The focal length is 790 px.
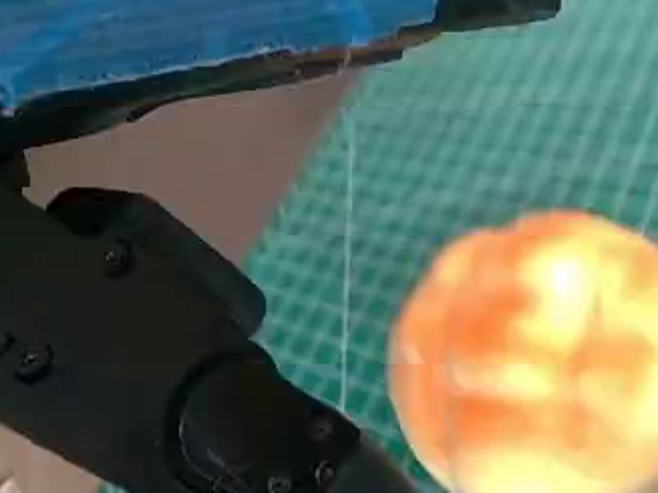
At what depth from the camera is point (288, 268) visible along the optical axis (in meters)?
0.286

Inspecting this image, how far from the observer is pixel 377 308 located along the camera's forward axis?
257 mm

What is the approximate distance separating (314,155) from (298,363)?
0.293 feet

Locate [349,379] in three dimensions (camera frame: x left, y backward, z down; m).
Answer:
(-0.007, -0.248, 0.040)

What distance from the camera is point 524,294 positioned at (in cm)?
17.5

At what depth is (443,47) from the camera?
1.013 ft

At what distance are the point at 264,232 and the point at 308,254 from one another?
25mm

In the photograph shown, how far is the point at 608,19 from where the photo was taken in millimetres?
272

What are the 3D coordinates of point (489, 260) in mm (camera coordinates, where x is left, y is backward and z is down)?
(-39, -188, 3)

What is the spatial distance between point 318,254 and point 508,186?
7.1 centimetres

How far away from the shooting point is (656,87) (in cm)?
24.6

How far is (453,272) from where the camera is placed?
19.4 centimetres

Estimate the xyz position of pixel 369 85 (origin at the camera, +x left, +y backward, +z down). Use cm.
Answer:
(-1.7, -31.8, -6.6)

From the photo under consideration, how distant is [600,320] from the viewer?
16.7cm

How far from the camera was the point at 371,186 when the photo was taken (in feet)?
0.942

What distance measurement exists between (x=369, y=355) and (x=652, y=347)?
4.06 inches
